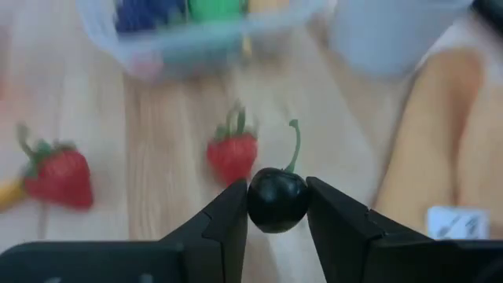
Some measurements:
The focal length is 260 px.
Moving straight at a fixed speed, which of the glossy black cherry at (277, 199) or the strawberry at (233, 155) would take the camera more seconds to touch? the strawberry
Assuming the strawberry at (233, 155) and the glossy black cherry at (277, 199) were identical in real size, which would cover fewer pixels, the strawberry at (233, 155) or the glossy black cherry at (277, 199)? the strawberry
